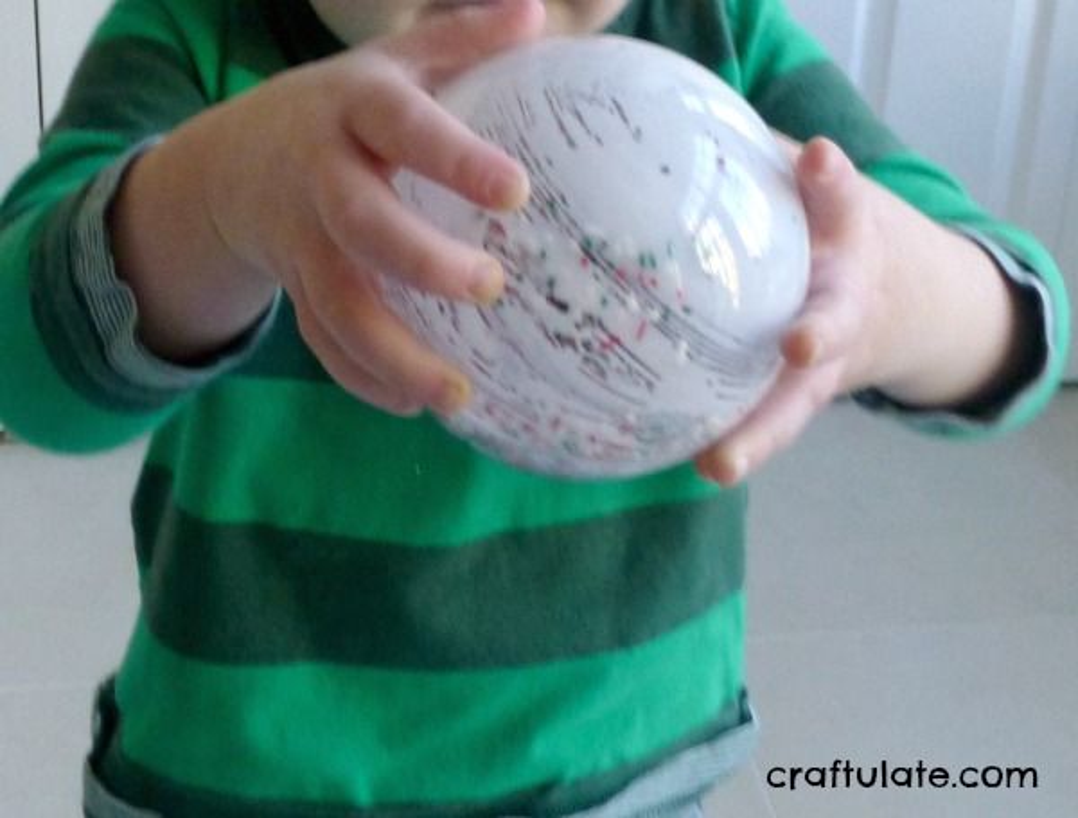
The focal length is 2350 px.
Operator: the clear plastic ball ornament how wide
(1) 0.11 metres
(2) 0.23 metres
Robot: 1
